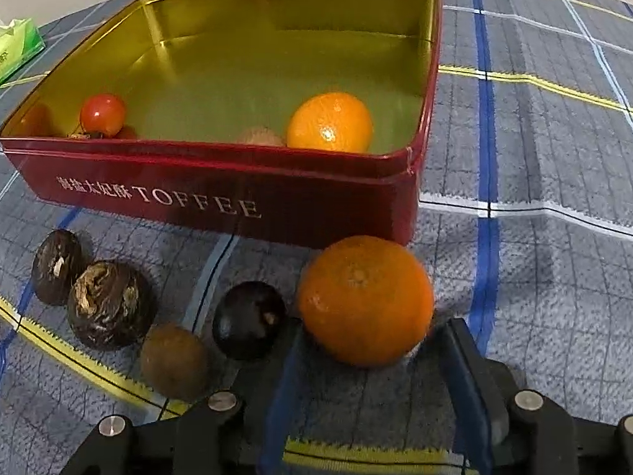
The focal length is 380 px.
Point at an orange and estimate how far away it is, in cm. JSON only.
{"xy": [365, 292], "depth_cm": 10.5}
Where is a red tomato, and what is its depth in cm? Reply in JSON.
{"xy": [103, 113], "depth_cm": 17.3}
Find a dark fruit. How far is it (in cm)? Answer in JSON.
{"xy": [248, 318], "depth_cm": 11.1}
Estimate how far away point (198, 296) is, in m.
0.14
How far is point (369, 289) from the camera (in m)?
0.10
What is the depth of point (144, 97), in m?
0.21
